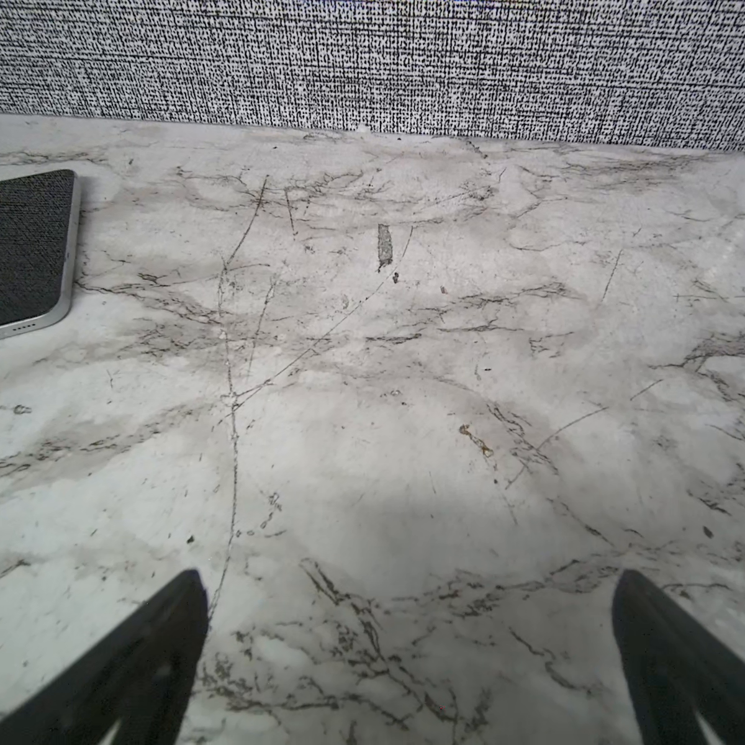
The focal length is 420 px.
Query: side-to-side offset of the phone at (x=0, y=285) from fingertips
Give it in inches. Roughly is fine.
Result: The lateral move that lines the hand up with the phone at (x=0, y=285) is 9 inches left.
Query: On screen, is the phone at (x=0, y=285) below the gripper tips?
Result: No.
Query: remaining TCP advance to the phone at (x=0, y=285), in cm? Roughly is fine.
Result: The remaining forward travel before the fingers are even with the phone at (x=0, y=285) is 17 centimeters.
